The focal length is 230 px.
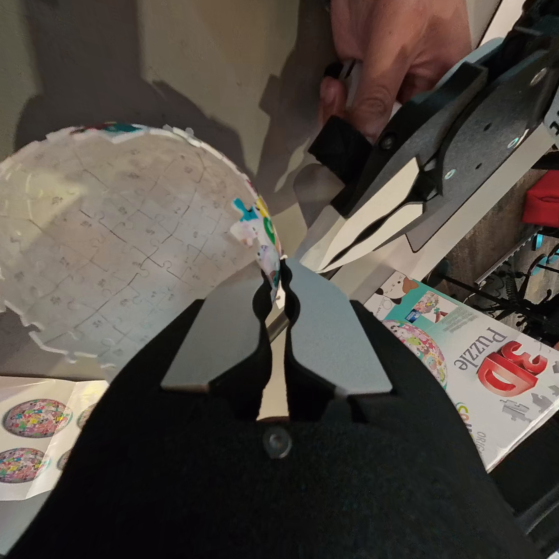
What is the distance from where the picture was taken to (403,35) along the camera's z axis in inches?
4.58

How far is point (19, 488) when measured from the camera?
0.23m

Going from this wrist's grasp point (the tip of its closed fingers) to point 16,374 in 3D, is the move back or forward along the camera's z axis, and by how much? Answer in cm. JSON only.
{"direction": "forward", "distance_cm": 4.1}

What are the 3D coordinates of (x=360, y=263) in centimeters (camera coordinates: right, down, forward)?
(10.4, -2.0, 30.1)

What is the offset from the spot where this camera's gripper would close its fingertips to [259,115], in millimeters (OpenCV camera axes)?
(-14, -114, 34)

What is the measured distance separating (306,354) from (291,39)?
21.2 cm

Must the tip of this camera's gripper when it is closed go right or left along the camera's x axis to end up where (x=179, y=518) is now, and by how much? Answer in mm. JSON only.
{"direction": "left", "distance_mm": 16}

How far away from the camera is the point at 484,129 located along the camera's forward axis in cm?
11.1

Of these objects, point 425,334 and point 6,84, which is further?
point 425,334

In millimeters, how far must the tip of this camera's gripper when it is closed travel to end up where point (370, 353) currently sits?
82

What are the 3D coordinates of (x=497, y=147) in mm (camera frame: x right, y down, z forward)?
(117, -71, 126)

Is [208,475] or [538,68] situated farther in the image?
[538,68]

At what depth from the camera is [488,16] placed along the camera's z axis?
22.1 centimetres

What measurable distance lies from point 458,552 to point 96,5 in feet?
0.78

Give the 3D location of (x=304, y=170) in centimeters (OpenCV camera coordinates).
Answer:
(1.6, -7.3, 15.6)

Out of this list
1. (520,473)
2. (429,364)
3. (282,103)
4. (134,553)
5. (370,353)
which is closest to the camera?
(134,553)

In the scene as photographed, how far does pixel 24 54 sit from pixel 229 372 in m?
0.19

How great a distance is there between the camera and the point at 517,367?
212 millimetres

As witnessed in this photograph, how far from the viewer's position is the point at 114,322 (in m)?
0.14

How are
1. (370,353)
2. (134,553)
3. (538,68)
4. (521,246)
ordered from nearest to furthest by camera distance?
(134,553), (370,353), (538,68), (521,246)

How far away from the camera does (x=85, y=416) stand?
0.23 metres

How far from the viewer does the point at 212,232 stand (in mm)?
173

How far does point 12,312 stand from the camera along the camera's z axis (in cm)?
16.6

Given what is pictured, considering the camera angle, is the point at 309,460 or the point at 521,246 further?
the point at 521,246

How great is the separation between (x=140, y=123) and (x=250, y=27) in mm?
95

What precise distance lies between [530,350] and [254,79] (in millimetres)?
324

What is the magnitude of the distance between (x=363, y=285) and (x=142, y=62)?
301 mm
